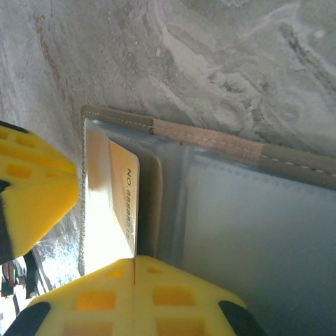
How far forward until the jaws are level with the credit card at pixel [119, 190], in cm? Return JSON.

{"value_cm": 2.0}

